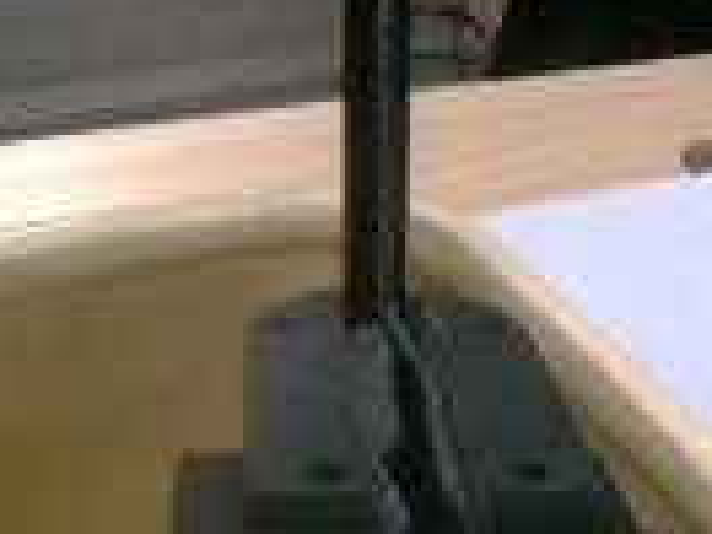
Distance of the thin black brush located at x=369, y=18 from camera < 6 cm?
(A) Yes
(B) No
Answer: B
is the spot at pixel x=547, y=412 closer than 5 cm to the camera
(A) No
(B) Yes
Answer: A
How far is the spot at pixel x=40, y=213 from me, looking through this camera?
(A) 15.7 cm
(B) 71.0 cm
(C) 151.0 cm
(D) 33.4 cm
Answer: D
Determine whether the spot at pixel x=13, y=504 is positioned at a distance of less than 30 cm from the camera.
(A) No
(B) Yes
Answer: B
